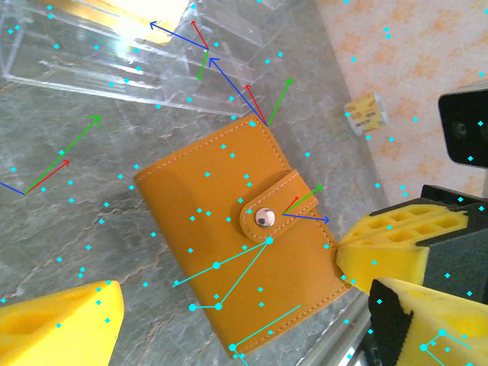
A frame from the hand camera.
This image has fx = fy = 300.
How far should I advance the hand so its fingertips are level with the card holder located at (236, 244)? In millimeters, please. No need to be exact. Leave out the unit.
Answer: 51
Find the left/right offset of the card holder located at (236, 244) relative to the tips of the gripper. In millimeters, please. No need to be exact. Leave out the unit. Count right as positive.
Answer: -4
